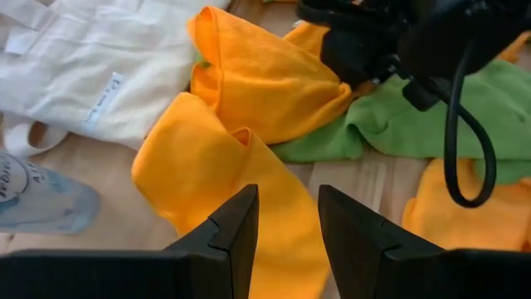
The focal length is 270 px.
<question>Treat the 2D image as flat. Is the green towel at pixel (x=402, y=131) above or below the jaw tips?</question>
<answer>Above.</answer>
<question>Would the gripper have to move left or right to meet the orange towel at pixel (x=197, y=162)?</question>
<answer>Left.</answer>
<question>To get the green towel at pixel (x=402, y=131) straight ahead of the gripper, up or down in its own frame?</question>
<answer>Down.</answer>
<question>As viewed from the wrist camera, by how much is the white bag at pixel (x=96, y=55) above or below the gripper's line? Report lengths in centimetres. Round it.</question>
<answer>Up by 6 cm.</answer>
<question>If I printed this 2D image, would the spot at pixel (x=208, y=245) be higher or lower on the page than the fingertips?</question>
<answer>Lower.</answer>
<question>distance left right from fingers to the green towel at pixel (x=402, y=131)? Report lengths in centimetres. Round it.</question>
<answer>Right by 16 cm.</answer>
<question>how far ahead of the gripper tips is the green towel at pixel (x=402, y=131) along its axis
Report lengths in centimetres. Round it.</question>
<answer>About 24 cm.</answer>
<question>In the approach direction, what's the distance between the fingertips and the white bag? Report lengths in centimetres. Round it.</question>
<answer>About 24 cm.</answer>
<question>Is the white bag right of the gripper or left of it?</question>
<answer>Left.</answer>
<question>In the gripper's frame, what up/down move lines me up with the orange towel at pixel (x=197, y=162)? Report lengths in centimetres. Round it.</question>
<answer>Down by 5 cm.</answer>
